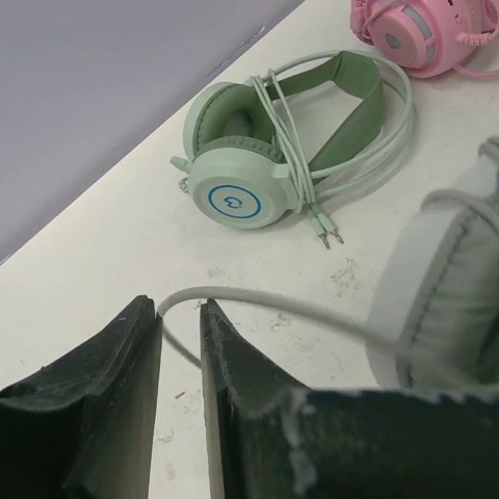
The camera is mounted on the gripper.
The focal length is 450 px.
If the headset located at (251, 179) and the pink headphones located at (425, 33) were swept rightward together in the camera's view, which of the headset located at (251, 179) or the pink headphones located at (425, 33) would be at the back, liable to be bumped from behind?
the headset
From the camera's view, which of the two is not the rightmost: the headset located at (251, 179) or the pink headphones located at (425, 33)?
the headset
